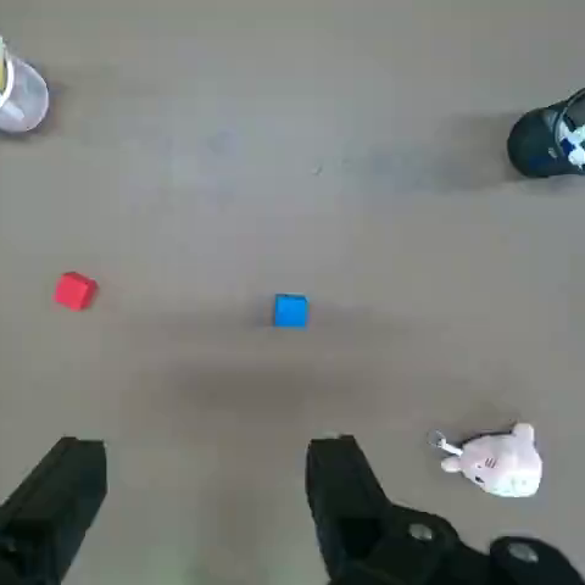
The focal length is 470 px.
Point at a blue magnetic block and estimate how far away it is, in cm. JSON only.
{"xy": [289, 305], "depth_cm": 56.5}
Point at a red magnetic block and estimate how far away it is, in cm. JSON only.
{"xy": [74, 291], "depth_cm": 56.0}
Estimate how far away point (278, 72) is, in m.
0.55
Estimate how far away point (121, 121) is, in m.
0.56
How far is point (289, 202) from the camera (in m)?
0.58
